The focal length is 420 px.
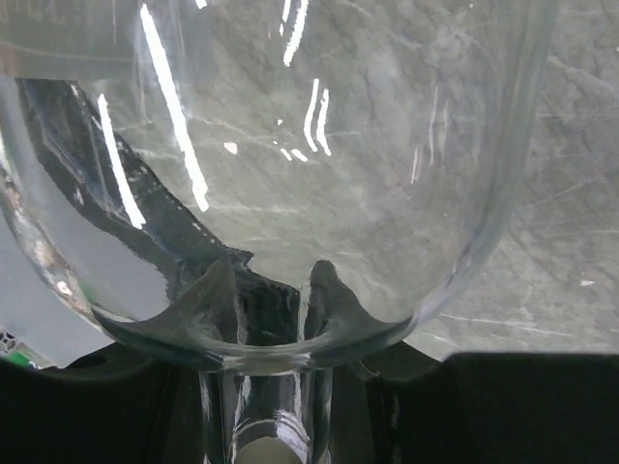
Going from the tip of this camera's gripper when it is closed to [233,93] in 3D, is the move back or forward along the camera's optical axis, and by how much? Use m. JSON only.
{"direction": "forward", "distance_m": 0.071}

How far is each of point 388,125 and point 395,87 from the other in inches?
0.78

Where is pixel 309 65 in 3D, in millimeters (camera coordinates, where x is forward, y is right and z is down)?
(199, 0, -79)

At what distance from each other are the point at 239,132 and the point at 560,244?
18.5 cm

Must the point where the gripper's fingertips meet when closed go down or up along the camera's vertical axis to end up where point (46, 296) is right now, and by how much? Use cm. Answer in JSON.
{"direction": "down", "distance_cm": 5.7}

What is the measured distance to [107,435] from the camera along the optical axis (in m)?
0.056

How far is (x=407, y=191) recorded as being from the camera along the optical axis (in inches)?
9.19

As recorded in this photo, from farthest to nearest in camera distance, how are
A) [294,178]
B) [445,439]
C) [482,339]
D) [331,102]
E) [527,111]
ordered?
[482,339] → [294,178] → [331,102] → [527,111] → [445,439]

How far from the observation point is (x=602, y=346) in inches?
10.99

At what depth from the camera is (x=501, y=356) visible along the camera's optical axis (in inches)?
1.38

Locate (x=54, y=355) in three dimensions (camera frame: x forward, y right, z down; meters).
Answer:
(0.616, -0.388, 0.188)

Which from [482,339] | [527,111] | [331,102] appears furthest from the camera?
[482,339]

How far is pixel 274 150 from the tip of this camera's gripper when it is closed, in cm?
11.1

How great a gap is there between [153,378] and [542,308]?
26.5 centimetres

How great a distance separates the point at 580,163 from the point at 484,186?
0.139 feet

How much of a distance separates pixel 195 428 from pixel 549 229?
0.206m

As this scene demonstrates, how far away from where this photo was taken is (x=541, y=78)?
17.6 cm

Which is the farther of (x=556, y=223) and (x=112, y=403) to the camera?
(x=556, y=223)

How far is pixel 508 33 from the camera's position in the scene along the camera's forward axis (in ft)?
0.562

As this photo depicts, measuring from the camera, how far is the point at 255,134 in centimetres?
23.4

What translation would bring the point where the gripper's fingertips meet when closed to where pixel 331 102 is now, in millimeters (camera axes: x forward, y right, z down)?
(60, 24, -82)

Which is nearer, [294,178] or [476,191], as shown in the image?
[476,191]

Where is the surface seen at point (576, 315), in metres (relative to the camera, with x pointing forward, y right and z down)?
(0.265, 0.164, 0.052)

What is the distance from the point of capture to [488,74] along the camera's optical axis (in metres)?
0.183

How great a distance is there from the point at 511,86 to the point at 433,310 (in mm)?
164

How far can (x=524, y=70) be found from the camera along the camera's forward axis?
0.178m

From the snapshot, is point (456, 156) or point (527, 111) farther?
point (456, 156)
